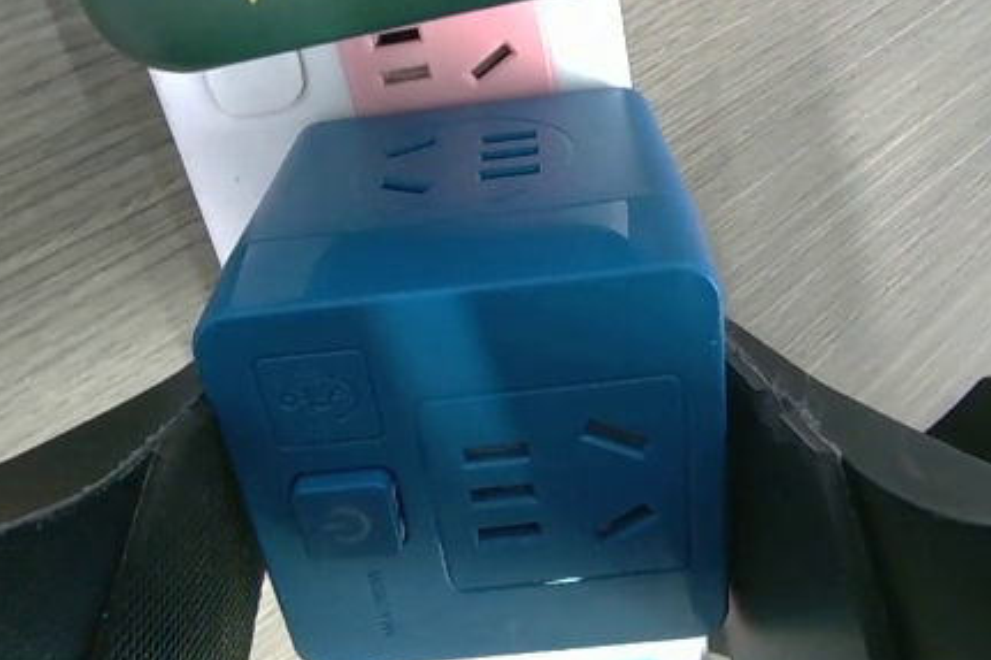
What depth would a depth sensor at the camera report for the blue adapter at [461, 341]? Give it in centimeters. Number only.
=> 9.7
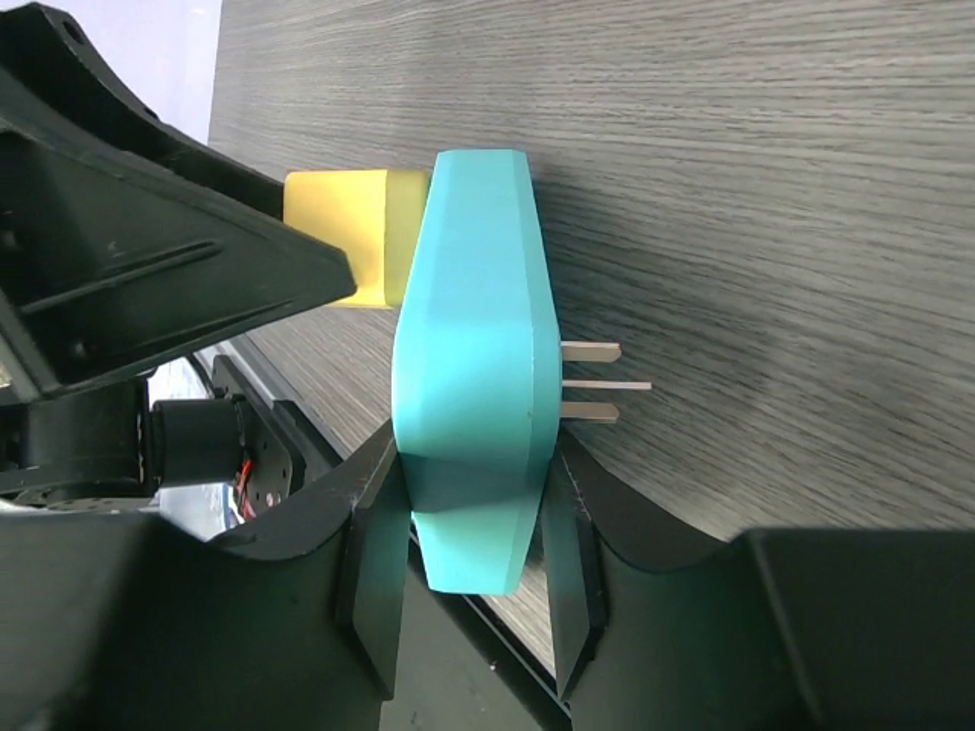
What depth would a depth sensor at the camera report for the teal block at [476, 351]? Give it in centimeters. Number only.
=> 10.9
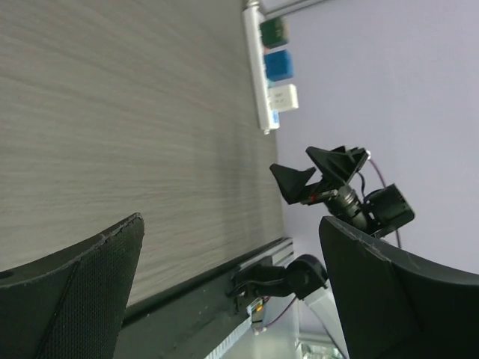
What depth would a depth sensor at the camera report for the block at [278, 63]? Give it in centimeters. Number only.
=> 73.6
